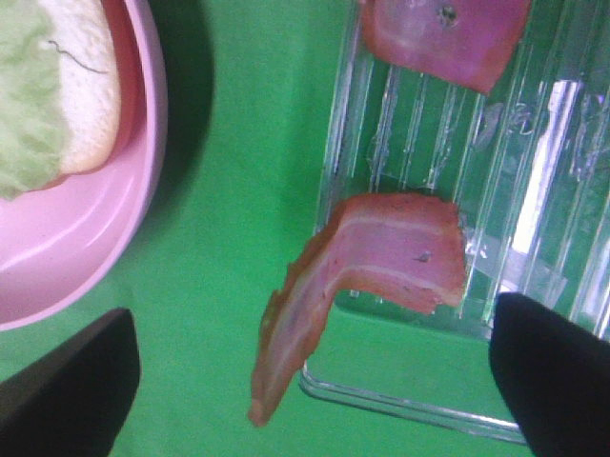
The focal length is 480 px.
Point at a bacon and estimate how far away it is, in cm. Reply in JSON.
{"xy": [460, 42], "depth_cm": 17.1}
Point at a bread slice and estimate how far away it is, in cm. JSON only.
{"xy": [81, 38], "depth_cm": 17.4}
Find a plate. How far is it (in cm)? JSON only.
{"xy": [67, 232], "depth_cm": 21.5}
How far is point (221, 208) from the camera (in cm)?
20.9
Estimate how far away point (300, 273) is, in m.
0.116
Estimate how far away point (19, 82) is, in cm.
18.0
